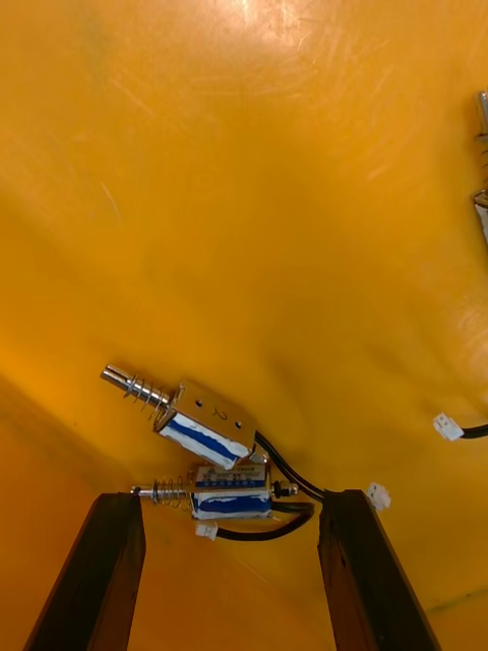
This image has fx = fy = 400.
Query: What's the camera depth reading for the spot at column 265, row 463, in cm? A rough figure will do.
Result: It's about 14 centimetres away.
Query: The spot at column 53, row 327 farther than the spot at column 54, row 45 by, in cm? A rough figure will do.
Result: Something like 3 centimetres.
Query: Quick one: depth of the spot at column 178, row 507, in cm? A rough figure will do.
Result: Estimated at 16 centimetres.
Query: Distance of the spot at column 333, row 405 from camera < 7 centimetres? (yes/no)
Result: No
